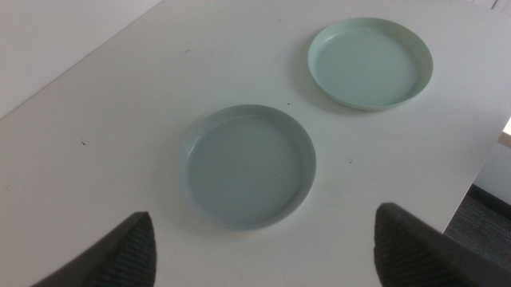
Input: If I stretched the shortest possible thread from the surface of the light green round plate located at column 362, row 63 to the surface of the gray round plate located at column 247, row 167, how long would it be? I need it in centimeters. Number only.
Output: 8
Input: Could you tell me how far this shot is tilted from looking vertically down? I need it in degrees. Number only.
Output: 35
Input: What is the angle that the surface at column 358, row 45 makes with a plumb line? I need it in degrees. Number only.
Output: 86
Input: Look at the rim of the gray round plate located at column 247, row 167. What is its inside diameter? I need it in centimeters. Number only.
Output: 18
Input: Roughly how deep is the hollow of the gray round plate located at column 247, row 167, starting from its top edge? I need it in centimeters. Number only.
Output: 2
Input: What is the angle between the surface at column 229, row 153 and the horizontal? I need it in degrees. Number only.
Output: 3
